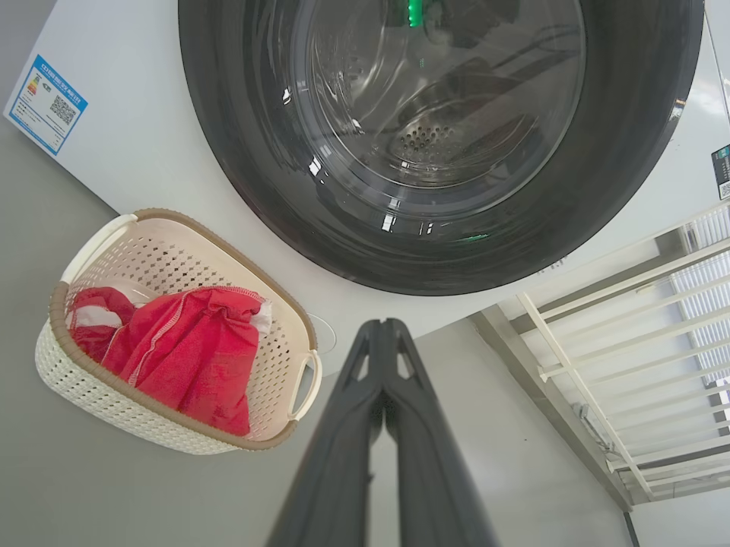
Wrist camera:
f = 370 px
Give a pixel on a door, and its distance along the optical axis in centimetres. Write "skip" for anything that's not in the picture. (440, 144), 44.0cm
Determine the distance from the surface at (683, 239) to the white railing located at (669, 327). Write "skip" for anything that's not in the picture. Approximately 40.2cm
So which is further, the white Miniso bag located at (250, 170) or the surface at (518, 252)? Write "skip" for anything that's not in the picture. skip
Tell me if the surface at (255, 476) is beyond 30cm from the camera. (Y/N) Y
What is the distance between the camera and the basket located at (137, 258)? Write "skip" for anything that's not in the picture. Approximately 49.0cm
